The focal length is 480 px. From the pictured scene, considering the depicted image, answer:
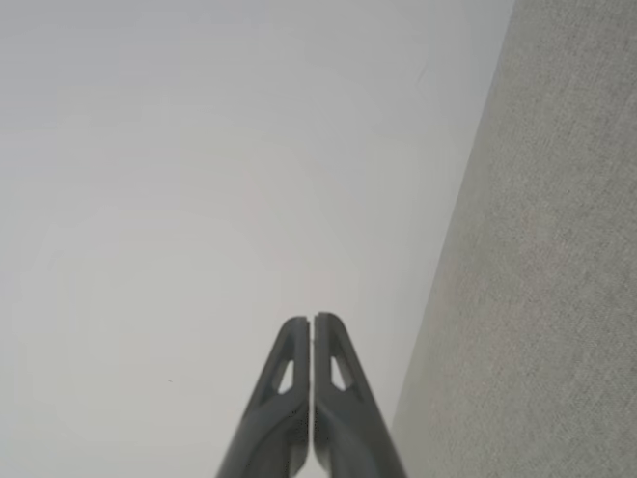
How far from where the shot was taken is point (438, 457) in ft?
1.280

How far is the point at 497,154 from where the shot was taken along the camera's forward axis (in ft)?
1.111

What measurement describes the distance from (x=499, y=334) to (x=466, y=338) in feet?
0.177

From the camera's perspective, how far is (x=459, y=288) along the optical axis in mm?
379

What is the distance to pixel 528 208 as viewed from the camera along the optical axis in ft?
0.914

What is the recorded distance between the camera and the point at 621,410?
19.2 centimetres

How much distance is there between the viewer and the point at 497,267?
312 mm

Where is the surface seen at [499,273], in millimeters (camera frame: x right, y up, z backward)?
(116, -23, -308)

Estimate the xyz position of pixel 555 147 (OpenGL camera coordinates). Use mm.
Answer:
(127, 49, -259)

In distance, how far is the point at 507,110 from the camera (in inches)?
13.08

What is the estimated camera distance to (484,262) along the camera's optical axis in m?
0.332

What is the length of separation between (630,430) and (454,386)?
0.185 meters

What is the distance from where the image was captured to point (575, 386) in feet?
0.722

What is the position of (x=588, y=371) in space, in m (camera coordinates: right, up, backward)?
(0.121, -0.059, -0.213)

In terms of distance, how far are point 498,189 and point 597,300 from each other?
129 mm
